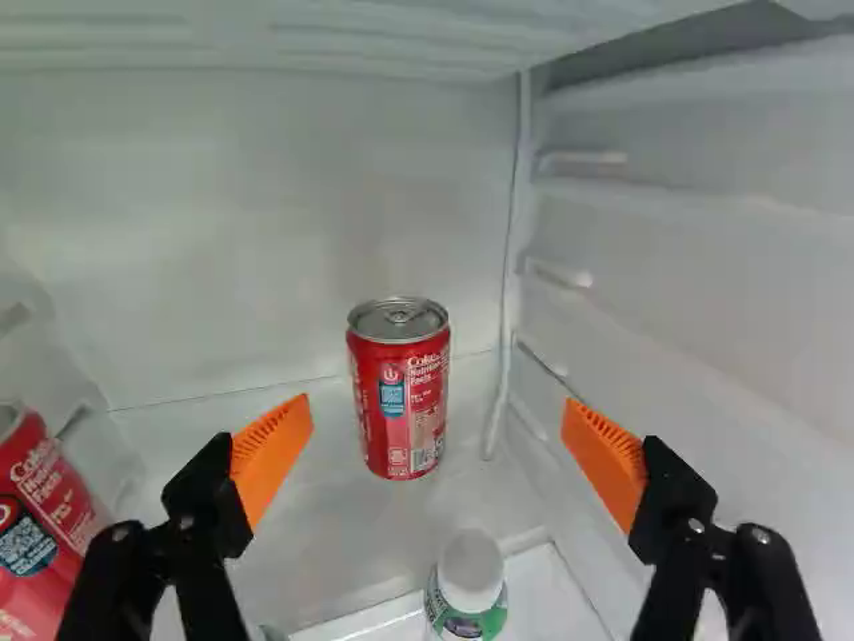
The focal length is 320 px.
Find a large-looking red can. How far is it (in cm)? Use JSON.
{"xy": [398, 337], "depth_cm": 15.6}
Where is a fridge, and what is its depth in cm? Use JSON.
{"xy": [621, 212], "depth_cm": 20.9}
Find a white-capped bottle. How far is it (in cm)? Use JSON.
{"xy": [467, 588], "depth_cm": 18.3}
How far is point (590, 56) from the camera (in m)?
0.210
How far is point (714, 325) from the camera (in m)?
0.166
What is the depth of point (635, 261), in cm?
20.4
